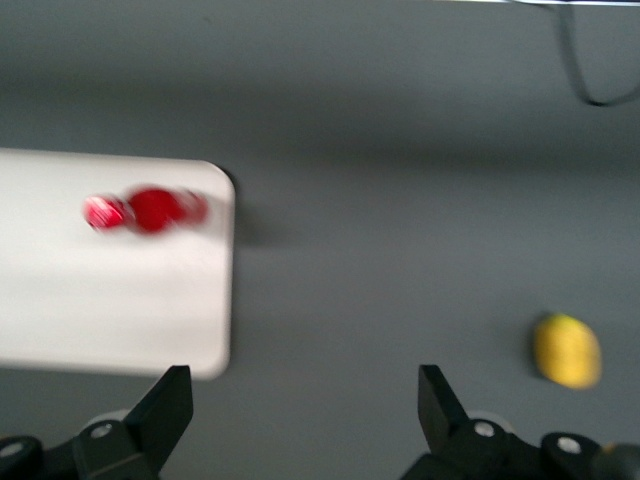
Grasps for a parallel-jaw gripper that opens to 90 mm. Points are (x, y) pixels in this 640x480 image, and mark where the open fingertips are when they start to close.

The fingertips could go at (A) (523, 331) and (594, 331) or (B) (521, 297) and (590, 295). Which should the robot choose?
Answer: A

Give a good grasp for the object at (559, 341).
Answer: [[524, 350], [593, 343]]

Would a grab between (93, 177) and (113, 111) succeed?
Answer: No

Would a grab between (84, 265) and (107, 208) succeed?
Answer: No

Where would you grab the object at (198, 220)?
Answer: [[133, 185], [136, 241]]

